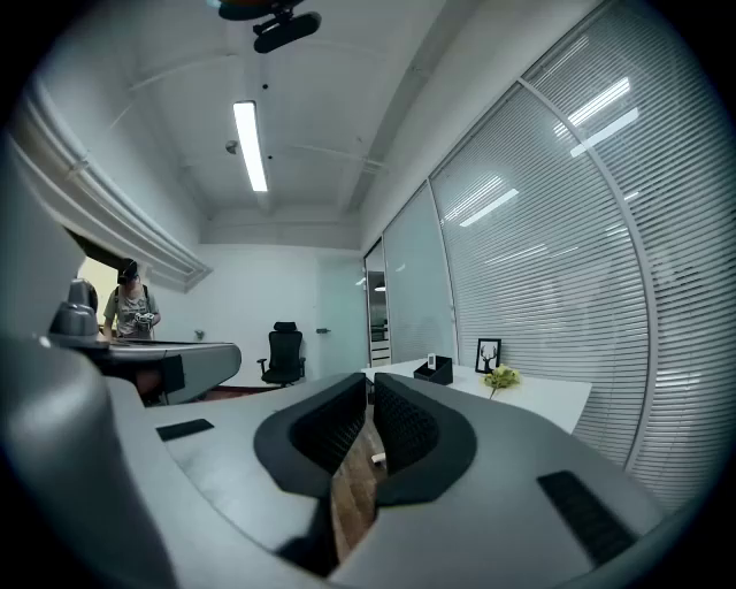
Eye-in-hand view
Is point <331, 211> less than 5 feet from the camera?
Answer:
No
Determine whether point <236, 251> or point <513, 396> is closer to the camera.
Answer:
Point <513, 396>
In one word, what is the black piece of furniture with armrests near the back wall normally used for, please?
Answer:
Sitting
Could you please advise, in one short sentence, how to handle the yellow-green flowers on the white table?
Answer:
Grip them gently so the petals aren't crushed.
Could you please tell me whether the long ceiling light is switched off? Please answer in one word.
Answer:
No
